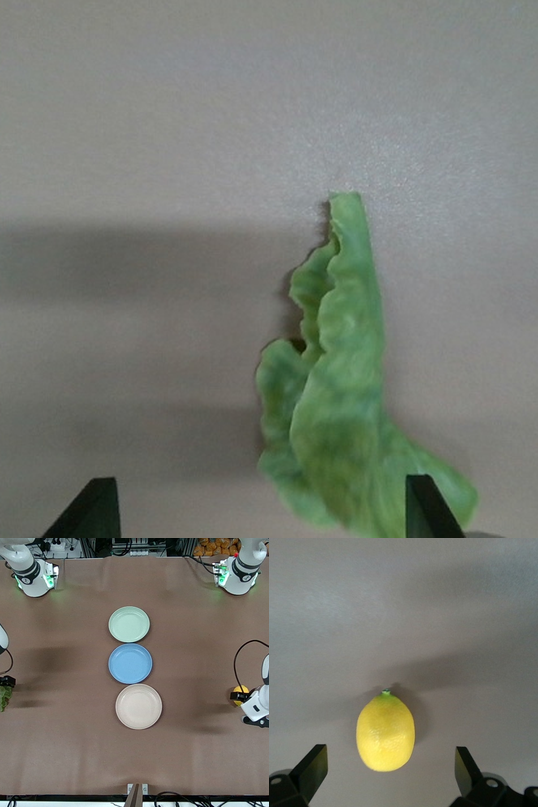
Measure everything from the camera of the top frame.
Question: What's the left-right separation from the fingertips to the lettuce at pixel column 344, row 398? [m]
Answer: right 0.03

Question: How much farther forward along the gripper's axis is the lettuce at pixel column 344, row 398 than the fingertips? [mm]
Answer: 28

